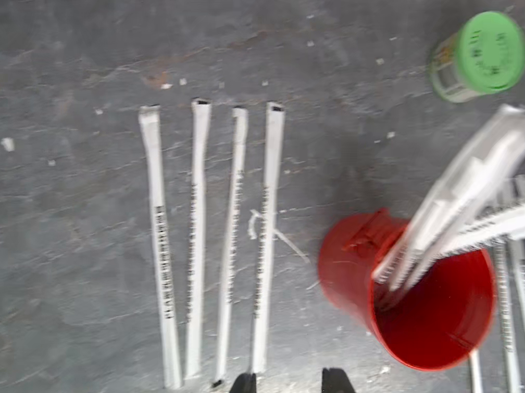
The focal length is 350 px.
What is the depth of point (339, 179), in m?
0.336
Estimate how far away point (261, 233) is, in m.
0.318
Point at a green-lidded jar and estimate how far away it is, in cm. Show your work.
Position in the image: (480, 60)
Edges: (467, 22), (487, 93)
Span in the image = √((487 - 467)² + (93 - 22)²) = 74 px
True span ≈ 6.2 cm
Depth = focal length · true span / span in the image = 350 · 6.2 / 74 = 29.3 cm
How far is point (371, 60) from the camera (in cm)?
34.7
